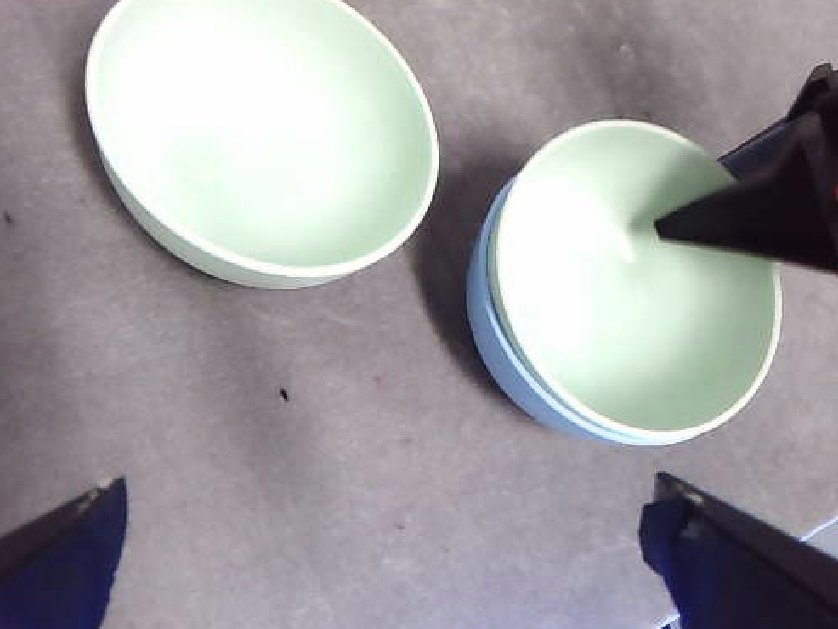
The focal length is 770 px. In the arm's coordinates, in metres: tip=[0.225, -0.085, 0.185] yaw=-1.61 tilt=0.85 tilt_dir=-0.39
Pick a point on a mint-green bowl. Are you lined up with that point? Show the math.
Mint-green bowl: pixel (262, 123)
Where the gripper would land if lowered straight down: (209, 625)
Error right in the image: about 0.002 m
Error up in the image: about 0.214 m
Image right, in the arm's axes = (cos(yaw), sin(yaw)) = (cos(-1.61), sin(-1.61)) = (-0.039, -0.999)
Image up, in the arm's axes = (-sin(yaw), cos(yaw)) = (0.999, -0.039)
Move = error right * image right + error up * image up = 0.002 * (-0.039, -0.999) + 0.214 * (0.999, -0.039) = (0.214, -0.010) m
New position = tip + move = (0.225, -0.085) + (0.214, -0.010) = (0.439, -0.095) m
Distance to move = sqrt(0.214^2 + (-0.010)^2) = 0.214 m
Lined up (within 0.02 m)? 0.214 >= 0.02, so no
